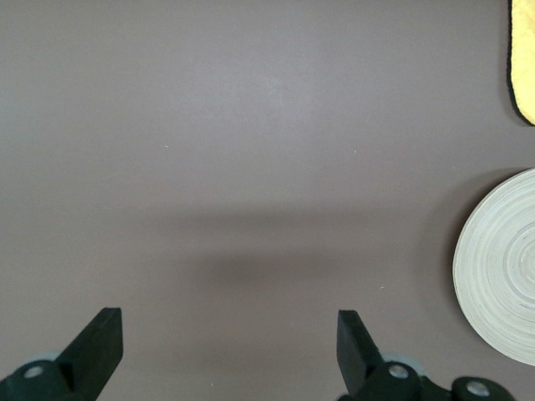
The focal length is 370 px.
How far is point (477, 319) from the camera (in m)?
0.533
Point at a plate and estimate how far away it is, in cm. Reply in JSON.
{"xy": [503, 254], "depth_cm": 52.5}
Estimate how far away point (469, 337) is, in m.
0.561
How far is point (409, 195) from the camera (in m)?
0.540
